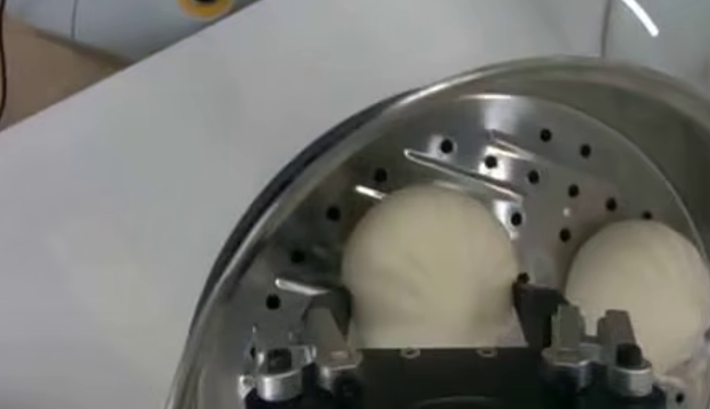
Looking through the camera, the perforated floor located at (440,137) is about 25 centimeters away.
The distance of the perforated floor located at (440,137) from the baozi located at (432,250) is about 6 centimeters.
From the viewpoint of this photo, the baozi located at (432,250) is 23 centimeters away.
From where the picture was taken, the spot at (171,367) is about 39 centimeters away.
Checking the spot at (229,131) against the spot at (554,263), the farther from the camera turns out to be the spot at (229,131).
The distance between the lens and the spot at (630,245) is 26 centimeters.
